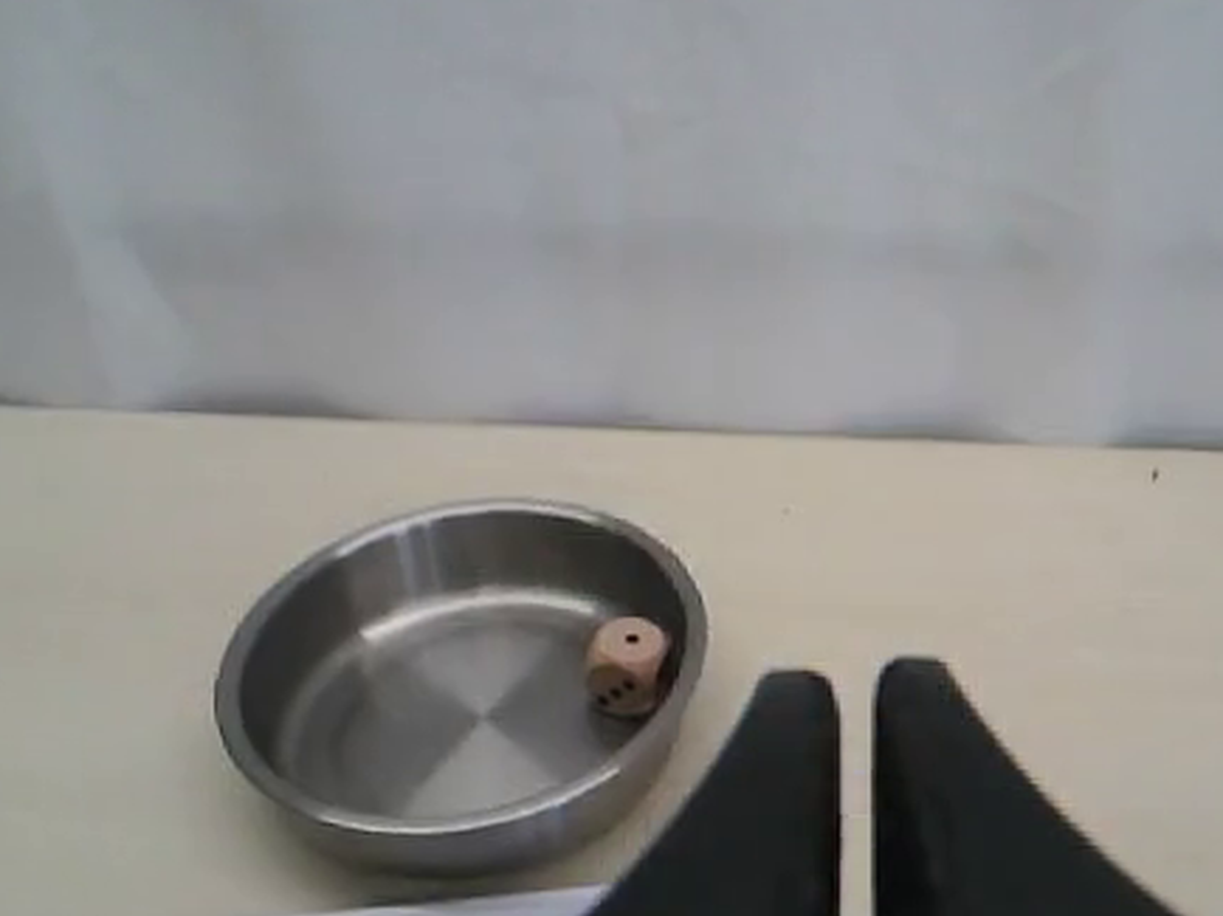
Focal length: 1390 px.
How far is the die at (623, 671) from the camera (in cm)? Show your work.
Actual size ≈ 3.9 cm
Opposite edges: (615, 715), (634, 618)
Size in pixels = √((634 - 615)² + (715 - 618)²) = 99 px
Depth = focal length · actual size / size in pixels = 1390 · 3.9 / 99 = 54.8 cm
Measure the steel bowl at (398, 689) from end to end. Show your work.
Actual size ≈ 17.0 cm
Opposite edges: (218, 687), (691, 687)
Size in pixels = 691 - 218 = 473 px
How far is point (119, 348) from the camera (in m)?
0.725
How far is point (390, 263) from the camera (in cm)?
68.3
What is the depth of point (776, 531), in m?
0.659
